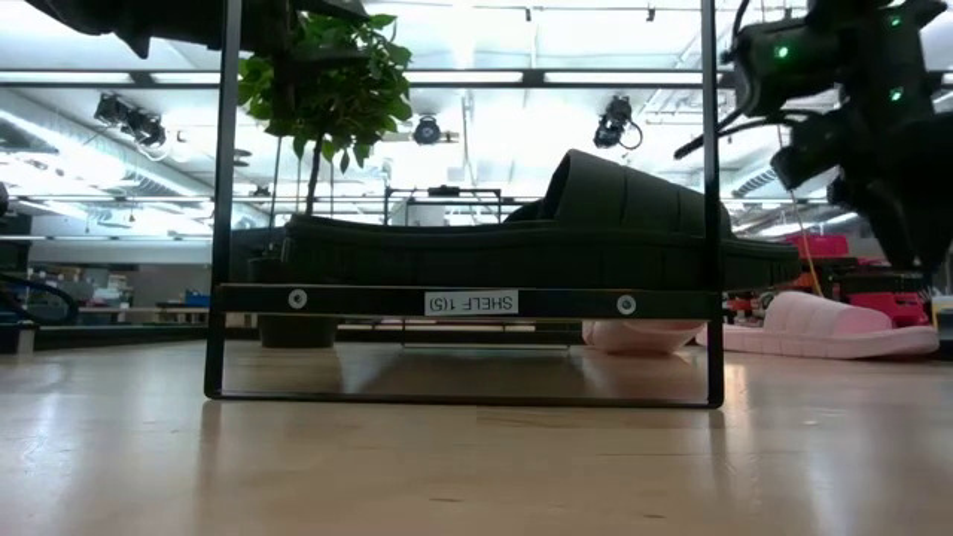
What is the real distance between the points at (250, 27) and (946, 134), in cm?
53.8
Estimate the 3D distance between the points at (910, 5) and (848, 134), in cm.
11.1
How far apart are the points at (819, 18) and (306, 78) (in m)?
0.454
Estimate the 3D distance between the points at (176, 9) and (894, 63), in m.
0.593
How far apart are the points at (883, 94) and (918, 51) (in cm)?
4.2
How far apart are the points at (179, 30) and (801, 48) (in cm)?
53.2
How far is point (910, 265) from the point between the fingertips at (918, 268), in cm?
2.7
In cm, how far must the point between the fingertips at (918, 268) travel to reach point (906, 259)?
2.8
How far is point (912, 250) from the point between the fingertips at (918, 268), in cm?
3.2
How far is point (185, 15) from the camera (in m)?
0.430
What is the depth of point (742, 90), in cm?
42.8
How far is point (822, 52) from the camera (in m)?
0.385
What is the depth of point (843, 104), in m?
0.401
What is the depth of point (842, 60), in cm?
40.3
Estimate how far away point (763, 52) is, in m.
0.392
